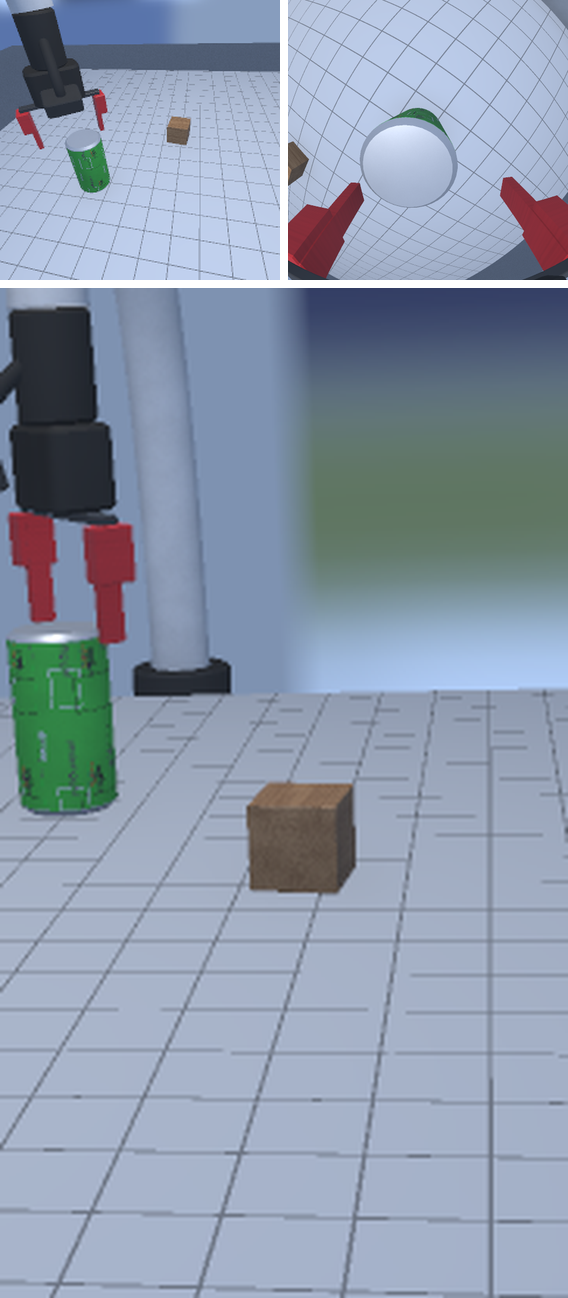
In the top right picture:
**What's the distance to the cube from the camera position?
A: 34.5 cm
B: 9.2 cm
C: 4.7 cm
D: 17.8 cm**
D: 17.8 cm

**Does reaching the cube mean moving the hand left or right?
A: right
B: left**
B: left

